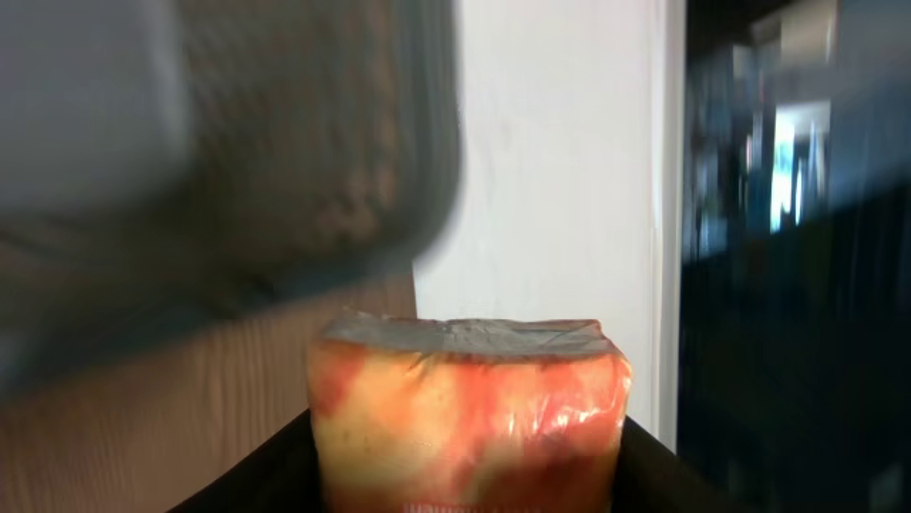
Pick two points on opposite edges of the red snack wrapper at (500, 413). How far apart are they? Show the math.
True size ≈ 5.0 cm
Edges: (312, 413), (624, 413)
Apparent size = 624 - 312 = 312 px
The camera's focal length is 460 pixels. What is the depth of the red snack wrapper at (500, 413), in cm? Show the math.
Depth = focal length × true size / apparent size = 460 × 5.0 / 312 = 7.4 cm
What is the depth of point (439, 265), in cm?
69.4
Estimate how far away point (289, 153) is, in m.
0.516
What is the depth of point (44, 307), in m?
0.338
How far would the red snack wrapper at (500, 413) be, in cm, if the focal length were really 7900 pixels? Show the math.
Depth = focal length × true size / apparent size = 7900 × 5.0 / 312 = 126.6 cm
